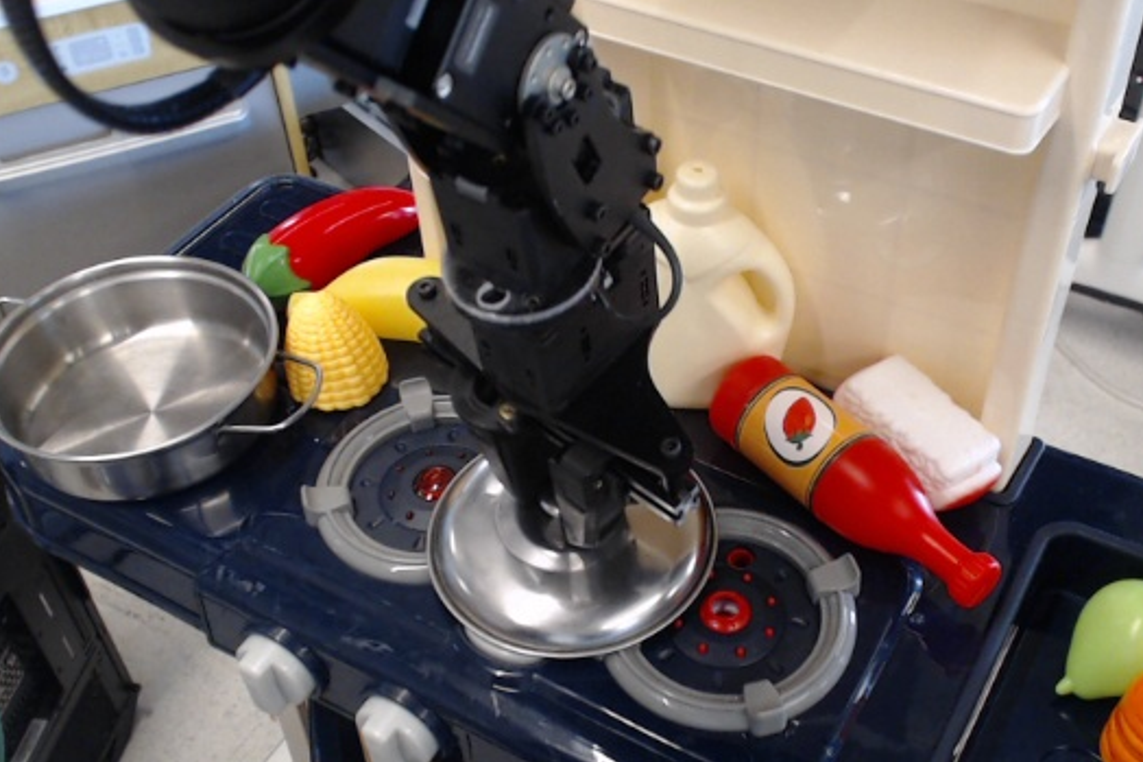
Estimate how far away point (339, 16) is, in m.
0.201
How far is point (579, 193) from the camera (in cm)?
29.4
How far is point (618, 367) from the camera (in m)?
0.365
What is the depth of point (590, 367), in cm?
35.9
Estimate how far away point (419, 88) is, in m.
0.244
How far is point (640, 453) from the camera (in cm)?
34.9
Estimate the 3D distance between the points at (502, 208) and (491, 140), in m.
0.033
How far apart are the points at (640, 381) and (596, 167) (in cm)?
7.9
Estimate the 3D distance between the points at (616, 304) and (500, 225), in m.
0.056
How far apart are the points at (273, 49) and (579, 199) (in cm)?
10.2
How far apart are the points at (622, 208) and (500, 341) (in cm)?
5.3
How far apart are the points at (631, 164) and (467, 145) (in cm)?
3.8
